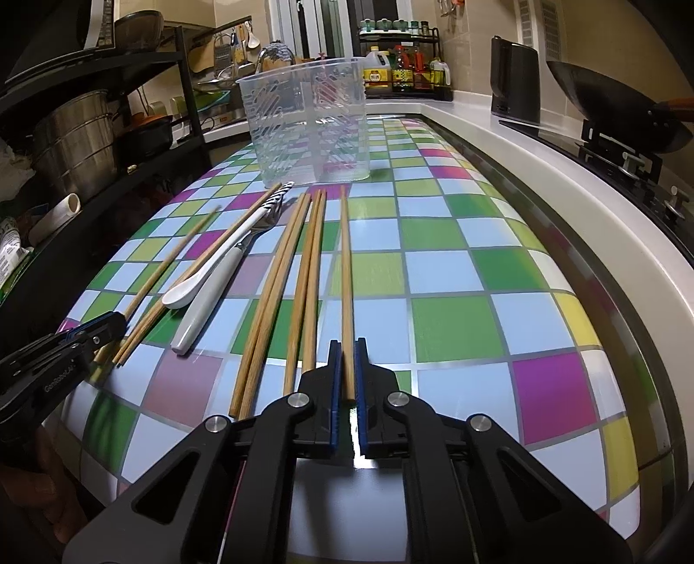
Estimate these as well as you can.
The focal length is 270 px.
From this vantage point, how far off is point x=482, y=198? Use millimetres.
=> 243 millimetres from the camera.
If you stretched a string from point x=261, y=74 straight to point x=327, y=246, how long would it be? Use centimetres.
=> Somewhere around 22.7 centimetres.
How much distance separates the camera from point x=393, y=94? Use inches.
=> Depth: 39.2 inches.
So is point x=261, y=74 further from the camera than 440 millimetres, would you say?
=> No.
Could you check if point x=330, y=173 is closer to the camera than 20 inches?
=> Yes.
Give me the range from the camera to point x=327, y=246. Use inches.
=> The depth is 8.2 inches.
